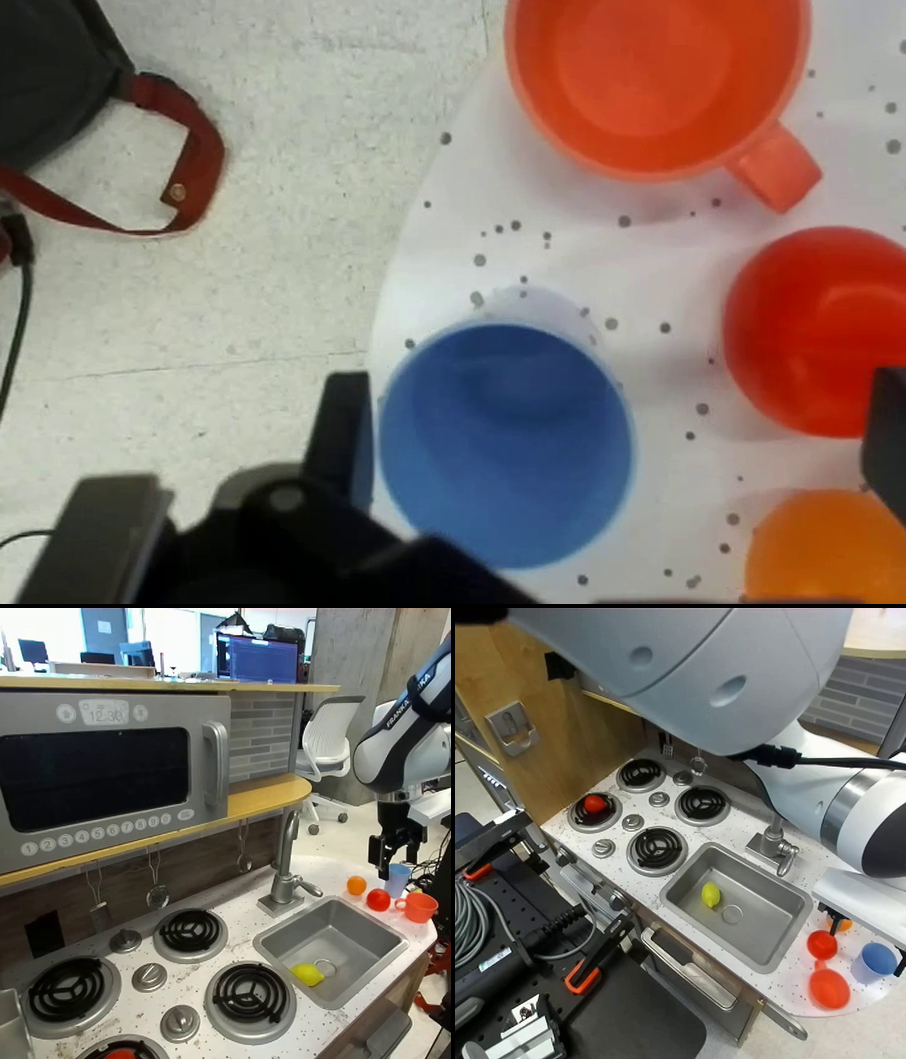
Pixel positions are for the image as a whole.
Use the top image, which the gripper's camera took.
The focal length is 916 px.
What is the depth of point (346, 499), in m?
0.112
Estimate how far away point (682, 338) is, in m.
0.225
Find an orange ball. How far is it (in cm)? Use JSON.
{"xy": [843, 553], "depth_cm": 19.9}
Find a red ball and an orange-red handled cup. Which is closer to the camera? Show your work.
Red ball: pixel (838, 330), depth ≈ 18.5 cm
Orange-red handled cup: pixel (658, 29), depth ≈ 21.2 cm
Comparison: 18.5 < 21.2
Closer to the camera: red ball
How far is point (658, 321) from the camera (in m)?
0.225
